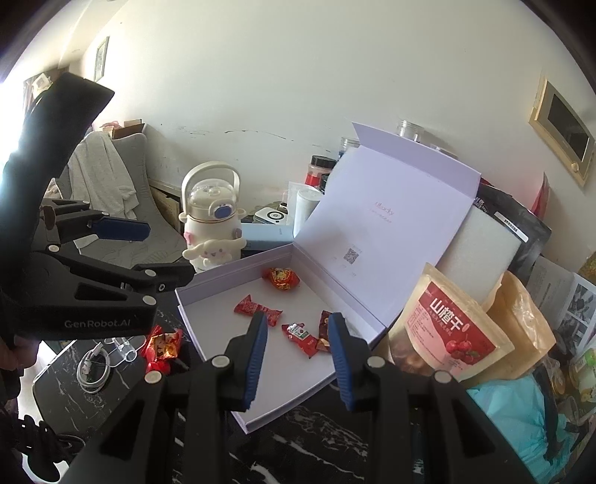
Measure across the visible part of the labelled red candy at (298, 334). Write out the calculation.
Physical size ≈ 5.7 cm
Edges: (289, 324), (316, 353)
Size in pixels = √((316 − 289)² + (353 − 324)²) = 40 px
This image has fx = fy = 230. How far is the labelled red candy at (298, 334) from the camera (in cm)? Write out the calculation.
Depth = focal length × physical size ÷ size in pixels = 230 × 5.7 ÷ 40 = 32.8 cm
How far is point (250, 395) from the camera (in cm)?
6.8
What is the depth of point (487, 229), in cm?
23.3
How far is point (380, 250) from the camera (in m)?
0.319
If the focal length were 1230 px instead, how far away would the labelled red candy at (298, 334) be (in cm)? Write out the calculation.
Depth = focal length × physical size ÷ size in pixels = 1230 × 5.7 ÷ 40 = 175.3 cm
